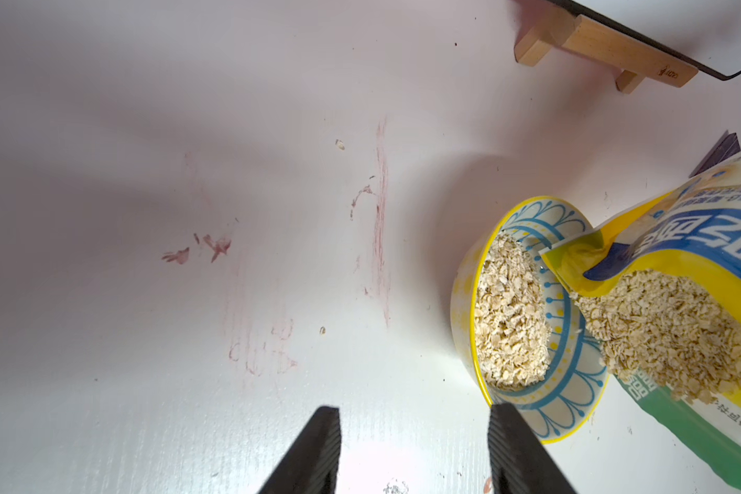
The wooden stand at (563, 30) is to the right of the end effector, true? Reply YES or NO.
YES.
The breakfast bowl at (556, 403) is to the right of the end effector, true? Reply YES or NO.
YES.
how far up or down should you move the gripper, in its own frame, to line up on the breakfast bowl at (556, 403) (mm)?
The gripper's vertical error to the breakfast bowl at (556, 403), expressed in its own frame, is 85 millimeters down.
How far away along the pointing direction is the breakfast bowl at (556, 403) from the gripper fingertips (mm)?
The breakfast bowl at (556, 403) lies ahead of the gripper tips, along the gripper axis, by 70 millimeters.
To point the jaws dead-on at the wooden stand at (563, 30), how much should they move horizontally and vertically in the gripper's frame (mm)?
The in-plane displacement from the gripper axis to the wooden stand at (563, 30) amounts to 98 millimeters right and 88 millimeters up.
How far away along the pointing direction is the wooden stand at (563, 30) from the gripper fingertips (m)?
The remaining forward travel before the fingers are even with the wooden stand at (563, 30) is 0.200 meters.
